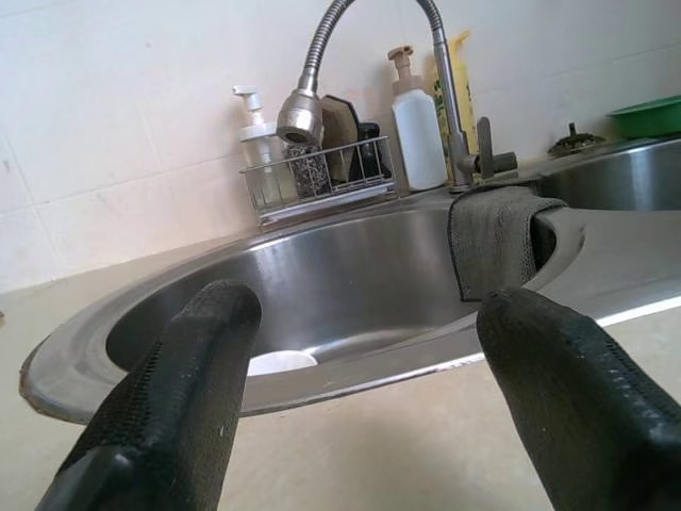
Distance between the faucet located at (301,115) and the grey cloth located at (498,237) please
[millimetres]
Around 210 mm.
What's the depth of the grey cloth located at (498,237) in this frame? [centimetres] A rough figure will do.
Approximately 40 cm.
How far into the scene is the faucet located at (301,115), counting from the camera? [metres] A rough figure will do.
Estimated at 0.37 m.
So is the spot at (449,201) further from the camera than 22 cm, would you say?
Yes.
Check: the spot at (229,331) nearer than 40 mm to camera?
No.
